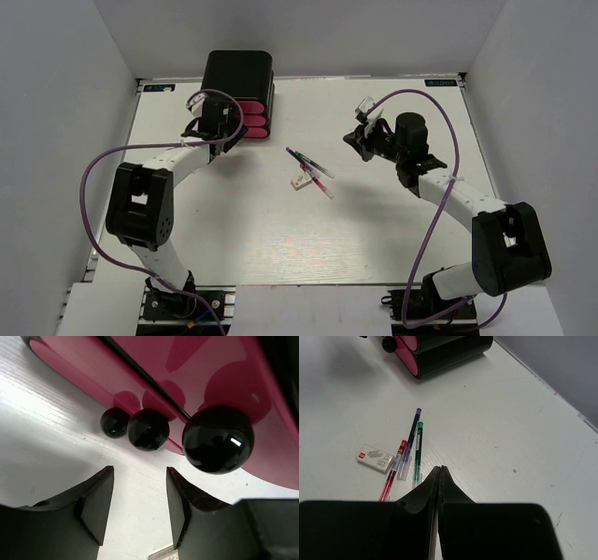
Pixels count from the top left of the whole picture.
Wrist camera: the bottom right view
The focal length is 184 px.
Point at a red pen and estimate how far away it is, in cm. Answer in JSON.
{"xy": [395, 470], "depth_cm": 30.2}
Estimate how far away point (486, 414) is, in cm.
37.8
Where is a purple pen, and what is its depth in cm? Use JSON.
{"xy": [411, 435], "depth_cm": 33.3}
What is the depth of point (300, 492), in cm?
27.7
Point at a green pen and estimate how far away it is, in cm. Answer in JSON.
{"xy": [418, 447], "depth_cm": 32.3}
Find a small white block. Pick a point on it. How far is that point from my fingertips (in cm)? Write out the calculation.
Where the fingertips would meet: at (440, 471), depth ≈ 14.9 cm
Small white block: at (375, 458), depth ≈ 29.7 cm
Forward = object depth - fingertip depth = 29.7 - 14.9 = 14.8 cm
Right of the fingertips ≈ -11.3 cm
Down from the fingertips ≈ -0.4 cm
Distance = sqrt(forward^2 + right^2 + down^2) = sqrt(14.8^2 + (-11.3)^2 + (-0.4)^2) = 18.6 cm
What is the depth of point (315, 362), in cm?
37.9
